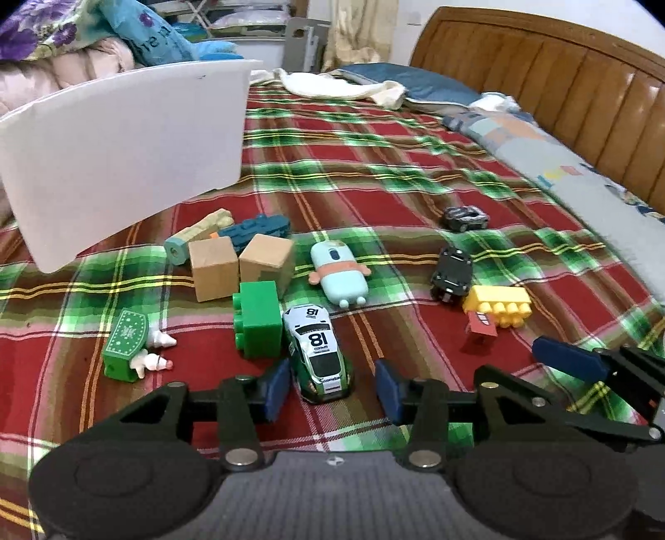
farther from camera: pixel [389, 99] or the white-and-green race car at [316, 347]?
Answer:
I'd go with pixel [389, 99].
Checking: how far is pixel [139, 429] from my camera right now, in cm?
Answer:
Maybe 6.2 cm.
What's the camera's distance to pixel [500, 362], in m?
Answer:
The camera is 0.183 m from pixel [500, 362].
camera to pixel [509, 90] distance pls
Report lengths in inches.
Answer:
Close to 31.0 in.
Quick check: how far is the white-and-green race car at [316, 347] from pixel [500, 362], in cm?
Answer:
About 12.4 cm apart.
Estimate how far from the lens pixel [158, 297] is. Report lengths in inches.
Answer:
7.2 in.
